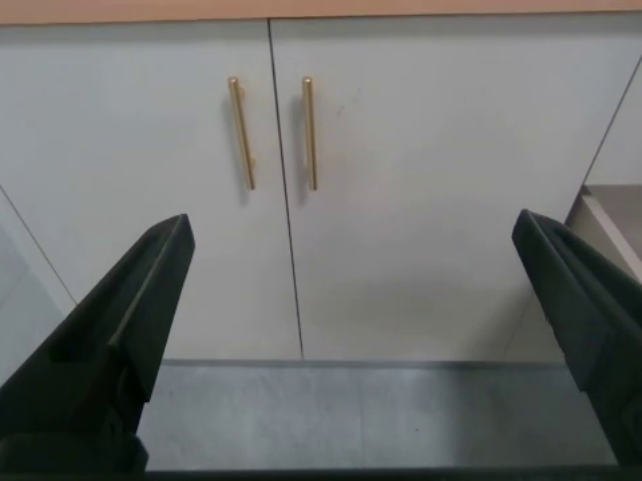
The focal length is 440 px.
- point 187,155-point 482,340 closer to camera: Point 187,155.
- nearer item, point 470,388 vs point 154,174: Point 154,174.
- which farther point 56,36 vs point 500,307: Point 500,307.
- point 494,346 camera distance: 83.6 cm.
